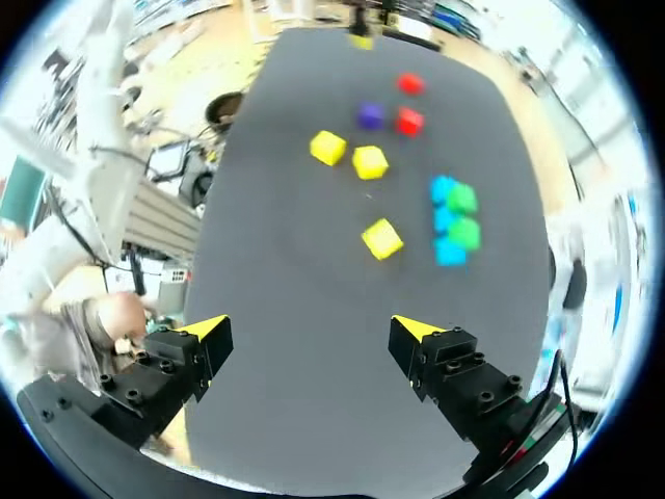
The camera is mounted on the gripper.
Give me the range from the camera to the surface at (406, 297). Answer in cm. 25.7
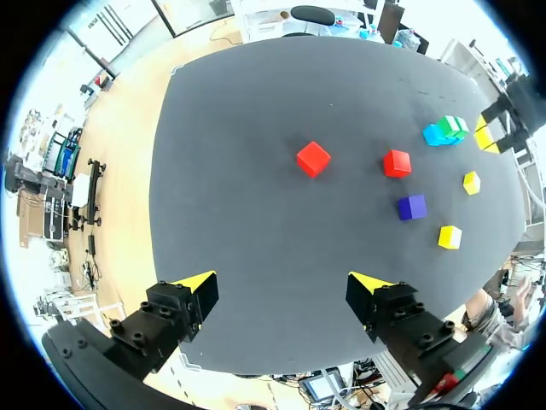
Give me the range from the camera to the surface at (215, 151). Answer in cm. 25.1
